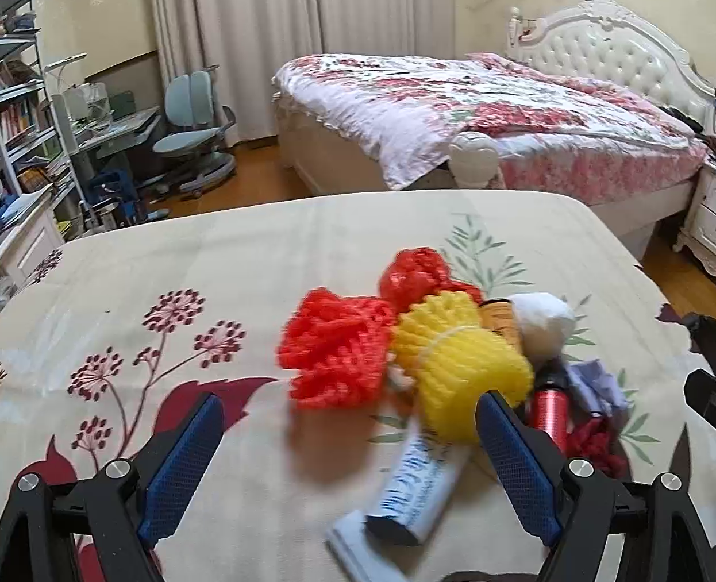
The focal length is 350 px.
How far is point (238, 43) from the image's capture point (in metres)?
2.092

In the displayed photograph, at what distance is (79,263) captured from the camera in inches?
13.77

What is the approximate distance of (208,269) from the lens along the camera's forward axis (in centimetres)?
31.0

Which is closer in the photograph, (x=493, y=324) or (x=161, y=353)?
(x=493, y=324)

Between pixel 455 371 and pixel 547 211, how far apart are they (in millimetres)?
310

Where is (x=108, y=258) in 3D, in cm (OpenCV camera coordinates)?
(-30.0, -4.1, 35.0)

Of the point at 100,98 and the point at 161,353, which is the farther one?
the point at 100,98

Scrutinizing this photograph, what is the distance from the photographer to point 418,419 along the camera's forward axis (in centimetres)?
16.8

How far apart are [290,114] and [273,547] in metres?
1.935

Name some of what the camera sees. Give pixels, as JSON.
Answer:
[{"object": "yellow foam net", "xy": [465, 368]}]

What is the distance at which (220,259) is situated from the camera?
32.2 cm

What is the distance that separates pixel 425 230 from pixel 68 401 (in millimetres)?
349

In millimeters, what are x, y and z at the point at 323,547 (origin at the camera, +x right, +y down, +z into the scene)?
(-15, 120, 134)

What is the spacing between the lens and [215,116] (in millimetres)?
2201

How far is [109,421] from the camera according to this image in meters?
0.186

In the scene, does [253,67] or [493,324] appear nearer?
[493,324]

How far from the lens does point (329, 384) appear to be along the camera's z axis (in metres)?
0.156

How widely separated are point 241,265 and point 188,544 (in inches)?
9.30
